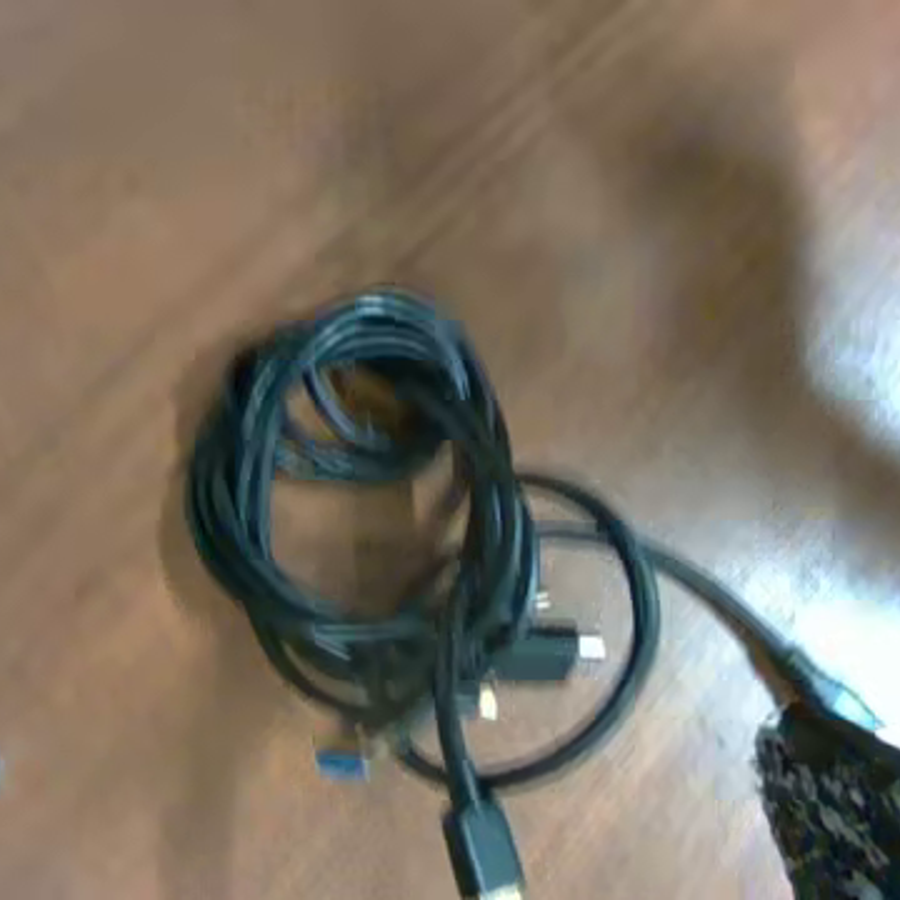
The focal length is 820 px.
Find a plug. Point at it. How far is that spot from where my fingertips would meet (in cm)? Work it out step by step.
Where the fingertips would meet: at (388, 739), depth ≈ 9.5 cm
Plug: at (481, 823), depth ≈ 17.8 cm
Ahead = object depth - fingertip depth = 17.8 - 9.5 = 8.3 cm
Right of the fingertips ≈ 2.0 cm
Down from the fingertips ≈ 4.8 cm
Distance = √(ahead² + right² + down²) = √(8.3² + 2.0² + 4.8²) = 9.8 cm
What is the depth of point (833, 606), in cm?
28.2
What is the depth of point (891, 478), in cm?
29.7
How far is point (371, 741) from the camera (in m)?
0.252
